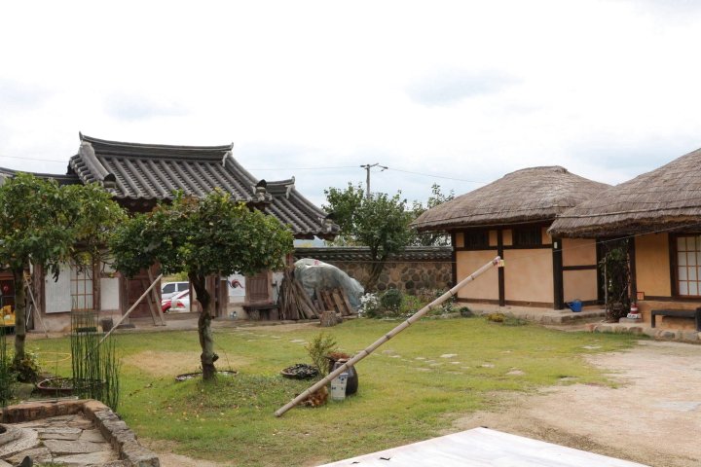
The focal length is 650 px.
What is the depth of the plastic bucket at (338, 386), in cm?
687.1
